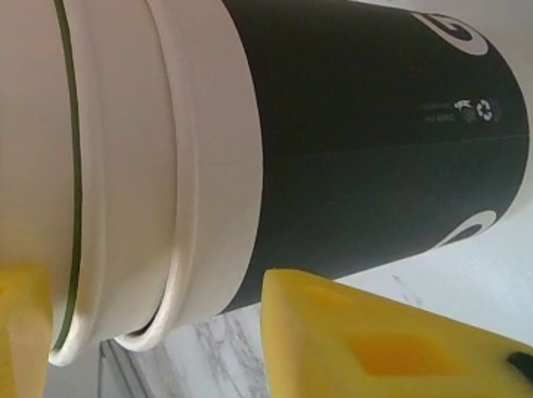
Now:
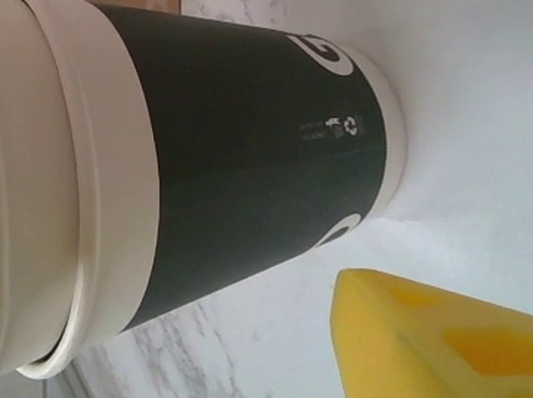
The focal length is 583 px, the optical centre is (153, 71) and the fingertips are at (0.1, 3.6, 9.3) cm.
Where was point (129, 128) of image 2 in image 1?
[231, 97]
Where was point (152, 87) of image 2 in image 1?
[258, 58]
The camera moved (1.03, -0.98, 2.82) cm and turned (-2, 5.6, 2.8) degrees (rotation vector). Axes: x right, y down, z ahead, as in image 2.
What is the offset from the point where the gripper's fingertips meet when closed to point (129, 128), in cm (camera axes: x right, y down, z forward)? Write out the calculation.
Same point in image 1: (231, 97)
Lens distortion: small
Corrected for the turn = (231, 97) rotated by (2, -5.6, -2.8) degrees = (174, 74)
Disparity in y = 74 - 128 = -54 px
Pixels from centre = 74 - 71 = 3 px
Depth = (focal length * move down - pixels from centre * move ahead) / disparity = (583 * (-0.98) - 3 * 2.82) / (-54) = (-571.34 - 8.46) / (-54) = -579.8 / (-54) = 10.7 cm
Right of the camera = (x - centre x) * depth / focal length = (129 - 153) * 10.7 / 583 = -0.4 cm
Down from the camera = (y - centre y) * depth / focal length = (128 - 71) * 10.7 / 583 = 1.0 cm
Offset = (right, down, depth) - fingertips = (-0.4, 1.0, 10.7) - (0.1, 3.6, 9.3) = (-0.5, -2.6, 1.4) cm
Between the fingers? no
